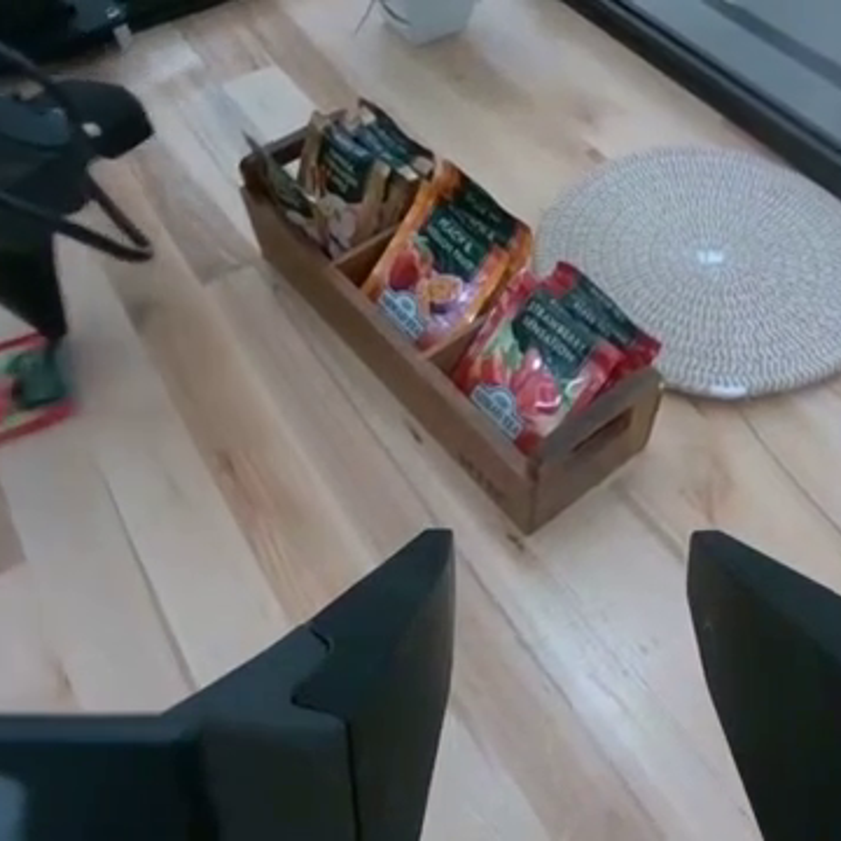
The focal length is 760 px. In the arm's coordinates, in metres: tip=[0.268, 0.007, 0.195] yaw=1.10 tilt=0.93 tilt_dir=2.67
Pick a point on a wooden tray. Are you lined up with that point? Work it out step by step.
Wooden tray: pixel (536, 482)
Spot straight below the gripper: (526, 779)
Error right in the picture ≈ 0.004 m
Error up in the picture ≈ 0.106 m
Picture right, in the arm's axes = (cos(yaw), sin(yaw)) = (cos(1.10), sin(1.10)) = (0.454, 0.891)
Picture up, in the arm's axes = (-sin(yaw), cos(yaw)) = (-0.891, 0.454)
Move = error right × picture right + error up × picture up = 0.004 × (0.454, 0.891) + 0.106 × (-0.891, 0.454) = (-0.093, 0.052) m
Goal = tip + move = (0.268, 0.007) + (-0.093, 0.052) = (0.175, 0.059) m
Distance to move = √((-0.093)² + 0.052²) = 0.107 m
Lined up (within 0.02 m)? 0.107 ≥ 0.02, so no
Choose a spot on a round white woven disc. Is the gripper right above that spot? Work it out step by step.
Round white woven disc: pixel (727, 253)
Spot straight below the gripper: (526, 779)
Error right in the picture ≈ 0.120 m
Error up in the picture ≈ 0.275 m
Picture right, in the arm's axes = (cos(yaw), sin(yaw)) = (cos(1.10), sin(1.10)) = (0.454, 0.891)
Picture up, in the arm's axes = (-sin(yaw), cos(yaw)) = (-0.891, 0.454)
Move = error right × picture right + error up × picture up = 0.120 × (0.454, 0.891) + 0.275 × (-0.891, 0.454) = (-0.191, 0.232) m
Goal = tip + move = (0.268, 0.007) + (-0.191, 0.232) = (0.077, 0.239) m
Distance to move = √((-0.191)² + 0.232²) = 0.301 m
Lined up (within 0.02 m)? 0.301 ≥ 0.02, so no
